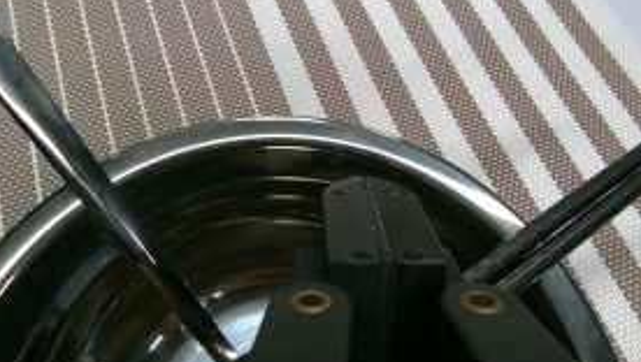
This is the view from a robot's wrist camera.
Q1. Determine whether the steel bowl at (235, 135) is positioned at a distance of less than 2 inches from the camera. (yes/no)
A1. No.

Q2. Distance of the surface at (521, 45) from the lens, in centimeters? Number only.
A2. 20.8

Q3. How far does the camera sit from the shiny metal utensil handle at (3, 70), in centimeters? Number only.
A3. 10.1

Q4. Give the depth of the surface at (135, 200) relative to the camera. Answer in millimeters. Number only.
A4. 115

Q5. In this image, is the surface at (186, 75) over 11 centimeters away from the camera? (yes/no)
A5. Yes.

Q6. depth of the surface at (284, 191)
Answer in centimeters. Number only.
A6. 12.3

